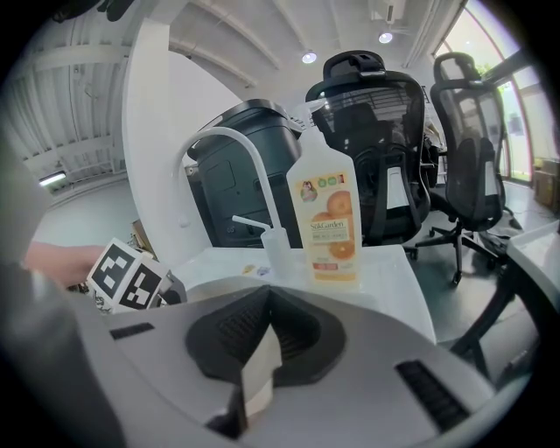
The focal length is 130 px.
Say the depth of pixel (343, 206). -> About 165 mm.
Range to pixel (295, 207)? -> Somewhere near 200 mm.
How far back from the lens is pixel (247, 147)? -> Maybe 217 mm.
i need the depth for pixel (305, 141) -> Close to 171 mm.
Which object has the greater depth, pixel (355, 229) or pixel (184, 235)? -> Pixel (184, 235) is the farther one.
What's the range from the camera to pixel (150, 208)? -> Somewhere near 418 mm.
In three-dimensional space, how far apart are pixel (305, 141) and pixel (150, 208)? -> Best guess: 598 mm.
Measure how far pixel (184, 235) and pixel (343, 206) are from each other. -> 628 mm or so.
